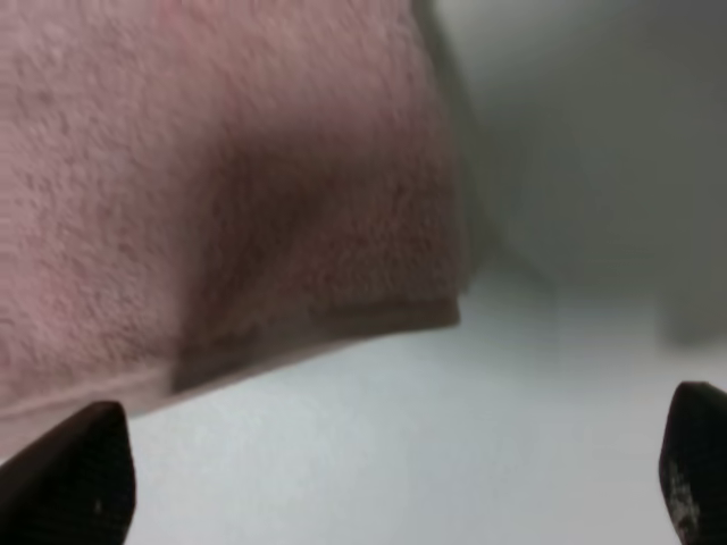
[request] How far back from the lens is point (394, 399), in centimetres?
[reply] 15.3
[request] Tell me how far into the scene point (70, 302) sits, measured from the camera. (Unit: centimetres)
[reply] 14.2
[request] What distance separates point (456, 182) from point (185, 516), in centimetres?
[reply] 9.9
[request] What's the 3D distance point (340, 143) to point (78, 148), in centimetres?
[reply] 5.0
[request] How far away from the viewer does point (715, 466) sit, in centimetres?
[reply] 9.6
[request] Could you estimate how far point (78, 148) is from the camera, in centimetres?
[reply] 13.4
